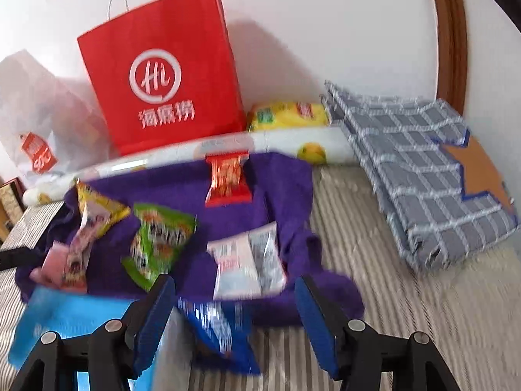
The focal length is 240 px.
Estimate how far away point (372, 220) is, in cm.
23.5
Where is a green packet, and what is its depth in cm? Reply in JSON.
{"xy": [160, 239], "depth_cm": 20.4}
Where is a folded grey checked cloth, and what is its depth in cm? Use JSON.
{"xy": [424, 181], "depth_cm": 21.3}
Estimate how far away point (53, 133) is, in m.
0.30
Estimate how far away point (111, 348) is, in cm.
6.0
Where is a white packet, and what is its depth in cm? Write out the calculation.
Position in the image: (246, 259)
Edge pixels: (217, 269), (279, 257)
Apparent span = √((279 − 217)² + (269 − 257)²) = 63 px
Actual span ≈ 5.2 cm
Depth = focal length × actual span / apparent span = 240 × 5.2 / 63 = 19.8 cm
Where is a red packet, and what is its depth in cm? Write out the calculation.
Position in the image: (227, 181)
Edge pixels: (225, 153), (229, 204)
Apparent span = √((229 − 225)² + (204 − 153)²) = 51 px
Actual span ≈ 6.5 cm
Depth = focal length × actual span / apparent span = 240 × 6.5 / 51 = 30.6 cm
